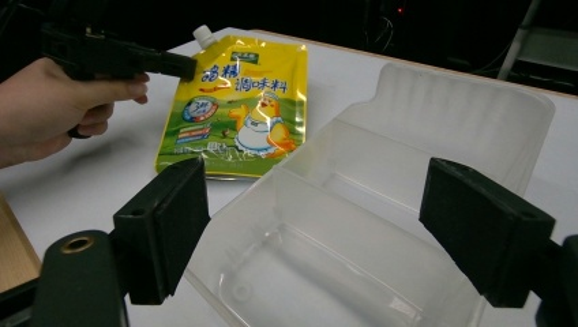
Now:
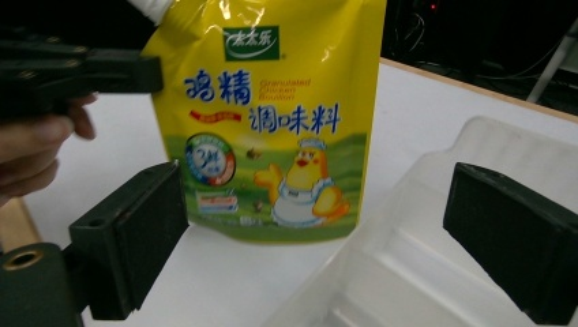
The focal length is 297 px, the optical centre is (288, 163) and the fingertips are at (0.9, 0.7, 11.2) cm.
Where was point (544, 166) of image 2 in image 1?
[444, 98]
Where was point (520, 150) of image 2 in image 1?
[423, 87]
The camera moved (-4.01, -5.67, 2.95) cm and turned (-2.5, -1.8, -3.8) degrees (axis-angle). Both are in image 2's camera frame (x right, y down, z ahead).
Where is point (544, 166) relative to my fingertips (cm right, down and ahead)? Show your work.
Same point in image 1: (444, 98)
Lens distortion: small
Without the rotation = (444, 98) rotated by (2.5, 1.8, 3.8) degrees = (462, 94)
Disparity in x = 462 - 544 = -82 px
Pixels from centre = 462 - 288 = 174 px
Depth = (focal length * move right - pixels from centre * move ahead) / disparity = (297 * (-4.01) - 174 * 2.95) / (-82) = (-1190.97 - 513.3) / (-82) = -1704.27 / (-82) = 20.8 cm
Right of the camera ~ 18.1 cm
Down from the camera ~ 0.3 cm
Offset = (right, down, depth) - fingertips = (18.1, 0.3, 20.8) - (0.9, 0.7, 11.2) = (17.2, -0.4, 9.6) cm
Between the fingers? no
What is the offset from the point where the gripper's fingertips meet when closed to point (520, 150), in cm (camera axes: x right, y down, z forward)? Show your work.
Same point in image 1: (423, 87)
Lens distortion: small
Without the rotation = (423, 87) rotated by (2.5, 1.8, 3.8) degrees = (441, 81)
Disparity in x = 441 - 520 = -79 px
Pixels from centre = 441 - 288 = 153 px
Depth = (focal length * move right - pixels from centre * move ahead) / disparity = (297 * (-4.01) - 153 * 2.95) / (-79) = (-1190.97 - 451.35) / (-79) = -1642.32 / (-79) = 20.8 cm
Right of the camera ~ 16.4 cm
Down from the camera ~ -0.9 cm
Offset = (right, down, depth) - fingertips = (16.4, -0.9, 20.8) - (0.9, 0.7, 11.2) = (15.5, -1.6, 9.6) cm
Between the fingers? no
